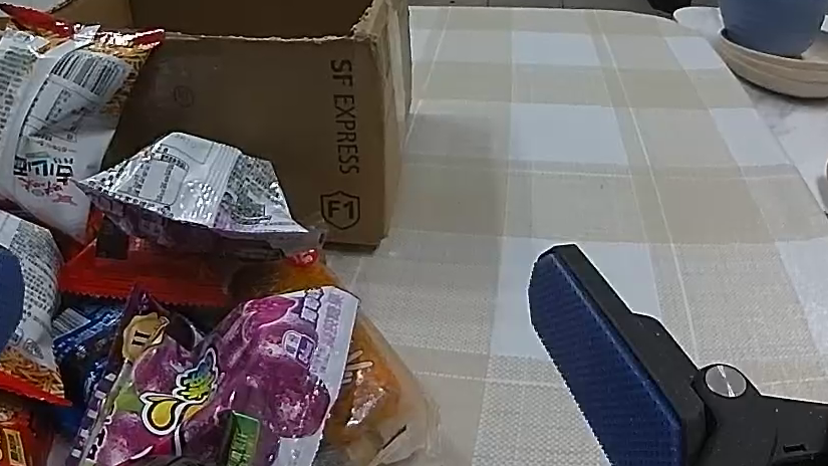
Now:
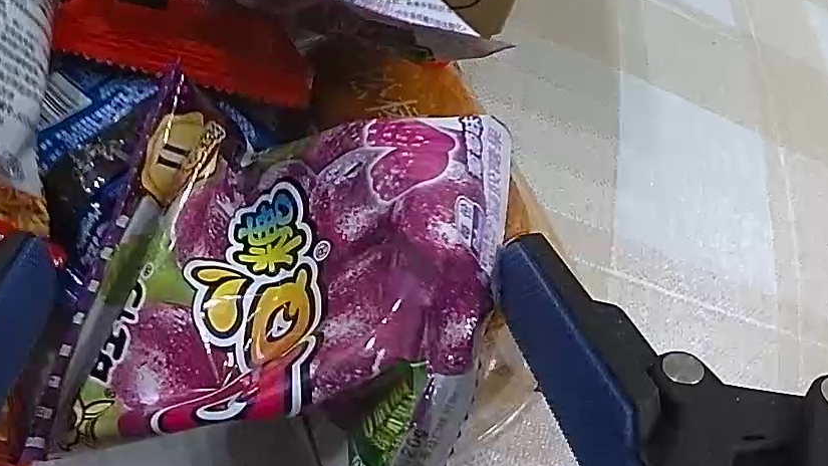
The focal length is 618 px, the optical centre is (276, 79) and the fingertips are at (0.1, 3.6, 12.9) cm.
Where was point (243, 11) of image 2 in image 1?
[171, 252]
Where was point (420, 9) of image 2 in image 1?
[273, 226]
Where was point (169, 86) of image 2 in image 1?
[134, 300]
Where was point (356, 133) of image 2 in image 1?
[241, 309]
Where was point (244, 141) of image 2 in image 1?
[192, 332]
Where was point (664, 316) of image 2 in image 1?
[519, 401]
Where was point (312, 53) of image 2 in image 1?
[234, 275]
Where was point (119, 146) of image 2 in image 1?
[108, 340]
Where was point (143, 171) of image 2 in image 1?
[121, 348]
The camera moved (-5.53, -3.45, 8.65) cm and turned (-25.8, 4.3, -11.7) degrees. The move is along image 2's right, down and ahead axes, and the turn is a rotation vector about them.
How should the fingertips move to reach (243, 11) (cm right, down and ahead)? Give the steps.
Same point in image 1: (171, 252)
Lens distortion: small
Without the rotation = (171, 252) rotated by (25.8, -4.3, 11.7) degrees = (120, -59)
Parallax in x = 120 − 243 = -123 px
Pixels from centre = 120 − 276 = -156 px
Depth = (focal length × move right − pixels from centre × move ahead) ÷ parallax = (618 × (-5.53) − (-156) × 8.65) ÷ (-123) = (-3417.54 − (-1349.4)) ÷ (-123) = -2068.14 ÷ (-123) = 16.8 cm
Right of the camera = (x − centre x) × depth ÷ focal length = (243 − 276) × 16.8 ÷ 618 = -0.9 cm
Down from the camera = (y − centre y) × depth ÷ focal length = (11 − 79) × 16.8 ÷ 618 = -1.8 cm
Offset = (right, down, depth) − fingertips = (-0.9, -1.8, 16.8) − (0.1, 3.6, 12.9) = (-1.0, -5.4, 3.9) cm
Between the fingers? no
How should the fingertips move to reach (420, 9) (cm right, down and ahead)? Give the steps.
Same point in image 1: (273, 226)
Lens distortion: small
Without the rotation = (273, 226) rotated by (25.8, -4.3, 11.7) degrees = (225, -64)
Parallax in x = 225 − 420 = -195 px
Pixels from centre = 225 − 276 = -51 px
Depth = (focal length × move right − pixels from centre × move ahead) ÷ parallax = (618 × (-5.53) − (-51) × 8.65) ÷ (-195) = (-3417.54 − (-441.15)) ÷ (-195) = -2976.39 ÷ (-195) = 15.3 cm
Right of the camera = (x − centre x) × depth ÷ focal length = (420 − 276) × 15.3 ÷ 618 = 3.6 cm
Down from the camera = (y − centre y) × depth ÷ focal length = (9 − 79) × 15.3 ÷ 618 = -1.7 cm
Offset = (right, down, depth) − fingertips = (3.6, -1.7, 15.3) − (0.1, 3.6, 12.9) = (3.5, -5.3, 2.4) cm
Between the fingers? no
